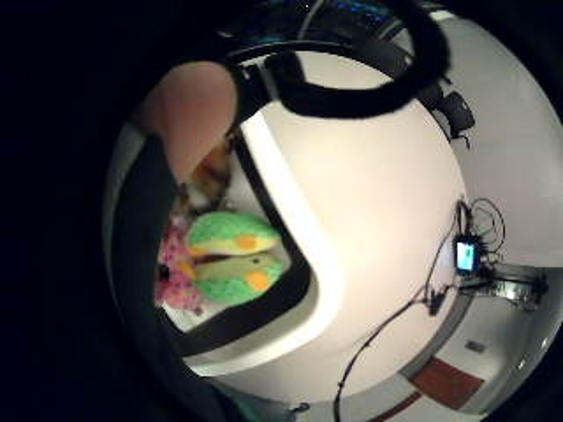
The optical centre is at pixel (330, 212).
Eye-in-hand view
Of the pair the surface at 430,206 and the surface at 379,243, the one farther out is the surface at 430,206.
Seen from the camera, the surface at 382,324 lies at a depth of 27 cm.
The surface at 428,210 has a depth from the camera of 33 cm.
